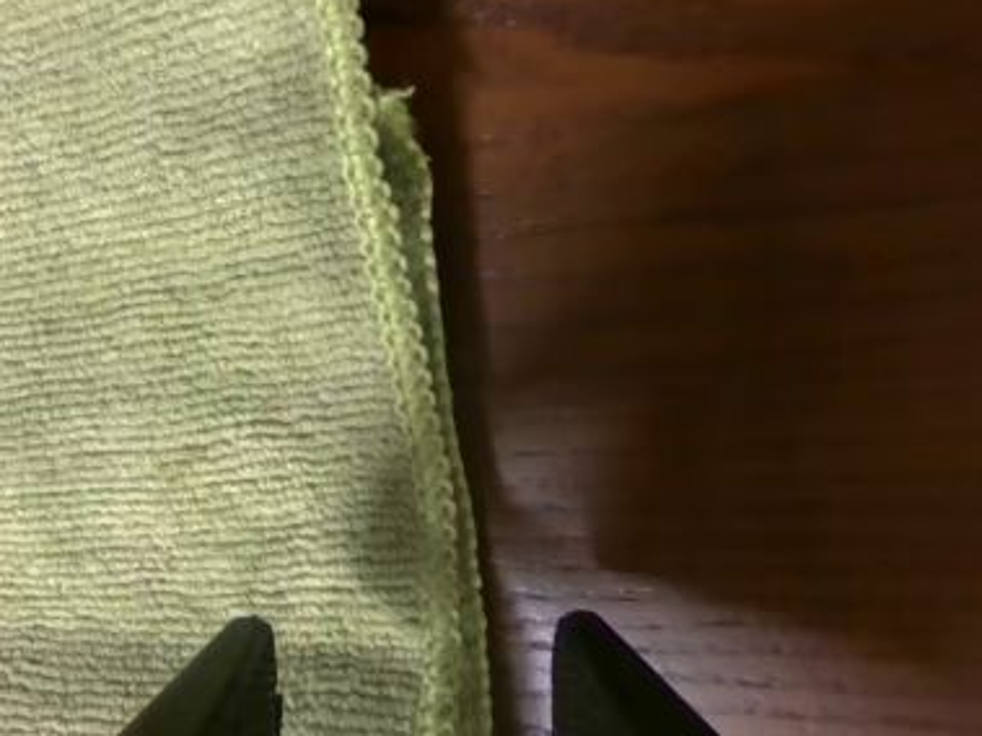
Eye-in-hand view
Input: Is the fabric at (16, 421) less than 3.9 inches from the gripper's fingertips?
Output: Yes.
